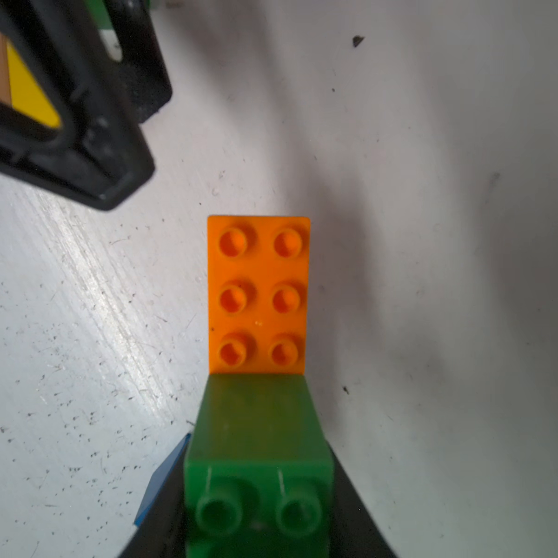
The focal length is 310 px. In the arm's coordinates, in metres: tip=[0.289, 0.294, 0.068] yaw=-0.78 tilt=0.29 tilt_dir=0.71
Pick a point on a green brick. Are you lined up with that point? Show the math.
Green brick: pixel (259, 435)
Spot straight below the gripper: (254, 454)
Gap right in the picture ~ 0.001 m
Gap up in the picture ~ 0.021 m
Picture right, in the arm's axes = (cos(yaw), sin(yaw)) = (cos(-0.78), sin(-0.78)) = (0.711, -0.703)
Picture up, in the arm's axes = (-sin(yaw), cos(yaw)) = (0.703, 0.711)
Move = gap right * picture right + gap up * picture up = 0.001 * (0.711, -0.703) + 0.021 * (0.703, 0.711) = (0.015, 0.014) m
New position = tip + move = (0.289, 0.294) + (0.015, 0.014) = (0.304, 0.308) m
Distance to move = sqrt(0.015**2 + 0.014**2) = 0.021 m
Lined up (within 0.02 m)? 0.021 >= 0.02, so no
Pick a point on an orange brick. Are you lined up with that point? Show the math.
Orange brick: pixel (258, 295)
Spot straight below the gripper: (254, 454)
Gap right in the picture ~ 0.002 m
Gap up in the picture ~ 0.045 m
Picture right, in the arm's axes = (cos(yaw), sin(yaw)) = (cos(-0.78), sin(-0.78)) = (0.711, -0.703)
Picture up, in the arm's axes = (-sin(yaw), cos(yaw)) = (0.703, 0.711)
Move = gap right * picture right + gap up * picture up = 0.002 * (0.711, -0.703) + 0.045 * (0.703, 0.711) = (0.033, 0.031) m
New position = tip + move = (0.289, 0.294) + (0.033, 0.031) = (0.322, 0.325) m
Distance to move = sqrt(0.033**2 + 0.031**2) = 0.045 m
Lined up (within 0.02 m)? 0.045 >= 0.02, so no
